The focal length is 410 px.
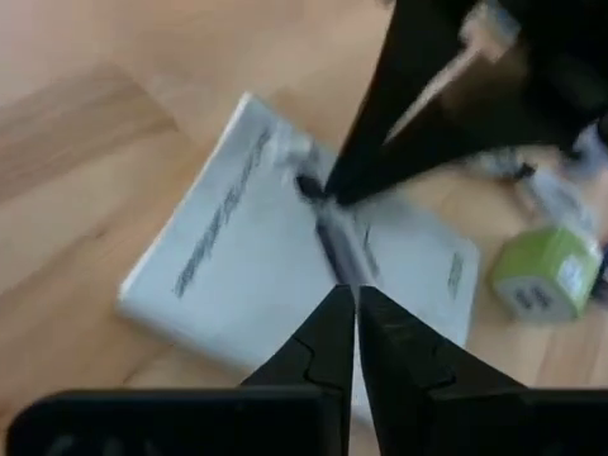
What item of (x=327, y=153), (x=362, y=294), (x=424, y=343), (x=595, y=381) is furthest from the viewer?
(x=595, y=381)

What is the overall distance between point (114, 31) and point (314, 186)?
92 millimetres

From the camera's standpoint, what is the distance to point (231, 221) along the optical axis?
5.74 inches

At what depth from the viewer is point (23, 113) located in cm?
13.1

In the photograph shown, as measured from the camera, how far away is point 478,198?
0.209m

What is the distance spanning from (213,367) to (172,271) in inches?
1.36

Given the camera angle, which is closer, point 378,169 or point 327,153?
point 378,169

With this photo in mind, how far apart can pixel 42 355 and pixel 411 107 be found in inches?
5.13

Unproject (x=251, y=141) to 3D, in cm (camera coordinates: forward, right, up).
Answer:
(15.8, -2.0, 3.3)

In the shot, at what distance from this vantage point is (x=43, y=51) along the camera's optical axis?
0.137 meters

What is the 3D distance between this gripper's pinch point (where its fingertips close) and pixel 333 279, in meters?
0.050

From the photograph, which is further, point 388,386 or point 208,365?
point 208,365

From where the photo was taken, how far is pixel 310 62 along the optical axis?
0.604ft

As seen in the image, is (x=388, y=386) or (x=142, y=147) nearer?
(x=388, y=386)

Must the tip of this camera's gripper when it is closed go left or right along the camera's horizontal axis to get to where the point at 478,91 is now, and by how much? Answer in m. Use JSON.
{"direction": "right", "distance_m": 0.039}

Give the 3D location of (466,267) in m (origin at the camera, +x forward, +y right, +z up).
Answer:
(0.191, 0.077, -0.019)

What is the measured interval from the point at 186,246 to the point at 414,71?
8.9 cm

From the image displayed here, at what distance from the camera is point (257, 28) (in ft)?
0.579

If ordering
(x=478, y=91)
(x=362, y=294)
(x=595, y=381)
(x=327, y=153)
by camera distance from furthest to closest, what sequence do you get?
(x=595, y=381) → (x=327, y=153) → (x=478, y=91) → (x=362, y=294)

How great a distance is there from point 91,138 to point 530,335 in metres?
0.212

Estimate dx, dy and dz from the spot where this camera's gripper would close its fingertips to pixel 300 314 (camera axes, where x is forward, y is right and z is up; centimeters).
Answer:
(3.9, -1.5, -1.1)

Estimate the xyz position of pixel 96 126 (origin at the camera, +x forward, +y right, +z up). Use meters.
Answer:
(0.139, -0.069, 0.034)

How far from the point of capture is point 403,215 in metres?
0.182

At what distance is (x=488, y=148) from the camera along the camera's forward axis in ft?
0.407

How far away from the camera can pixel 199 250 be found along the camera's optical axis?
0.453 feet

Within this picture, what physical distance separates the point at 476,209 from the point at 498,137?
0.094 metres

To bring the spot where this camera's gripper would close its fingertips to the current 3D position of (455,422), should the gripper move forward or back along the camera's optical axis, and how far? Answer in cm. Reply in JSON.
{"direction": "back", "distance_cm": 6.1}
